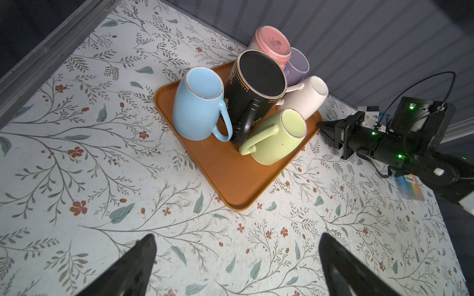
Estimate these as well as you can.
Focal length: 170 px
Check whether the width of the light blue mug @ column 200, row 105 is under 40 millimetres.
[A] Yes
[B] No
B
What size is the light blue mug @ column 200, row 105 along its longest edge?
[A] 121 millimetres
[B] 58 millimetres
A
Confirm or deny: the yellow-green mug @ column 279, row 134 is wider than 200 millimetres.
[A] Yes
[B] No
B
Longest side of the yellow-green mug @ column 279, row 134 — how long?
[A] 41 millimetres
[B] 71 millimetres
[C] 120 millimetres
C
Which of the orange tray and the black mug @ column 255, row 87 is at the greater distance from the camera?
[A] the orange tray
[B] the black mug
A
